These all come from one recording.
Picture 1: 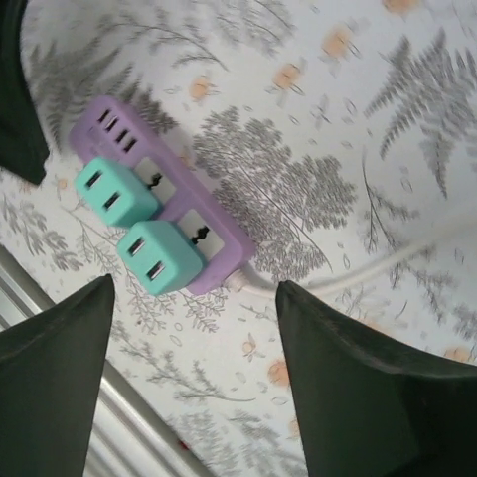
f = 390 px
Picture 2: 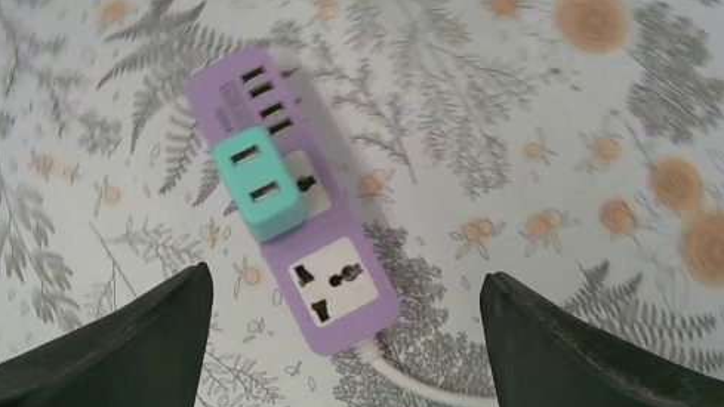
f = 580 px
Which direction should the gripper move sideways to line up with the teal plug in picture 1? Left
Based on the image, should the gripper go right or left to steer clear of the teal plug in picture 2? Right
